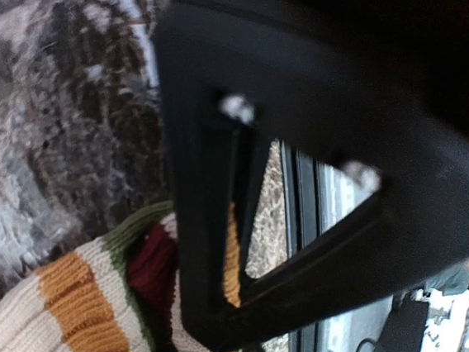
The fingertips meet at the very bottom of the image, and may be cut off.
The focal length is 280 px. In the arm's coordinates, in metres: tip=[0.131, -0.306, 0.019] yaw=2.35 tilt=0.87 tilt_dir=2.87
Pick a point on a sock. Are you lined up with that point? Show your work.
Sock: at (68, 333)
Where the gripper would land if it went straight down: (194, 338)
Offset right in the picture ≈ -0.048 m
Offset up in the picture ≈ 0.022 m
Picture right, in the arm's axes = (cos(yaw), sin(yaw)) = (cos(2.35), sin(2.35)) = (-0.703, 0.711)
Picture up, in the arm's axes = (-sin(yaw), cos(yaw)) = (-0.711, -0.703)
Move = offset right × picture right + offset up × picture up = -0.048 × (-0.703, 0.711) + 0.022 × (-0.711, -0.703) = (0.018, -0.050) m
New position = tip + move = (0.131, -0.306) + (0.018, -0.050) = (0.149, -0.356) m
Distance to move = √(0.018² + (-0.050)²) = 0.053 m
Lined up (within 0.02 m)? 0.053 ≥ 0.02, so no
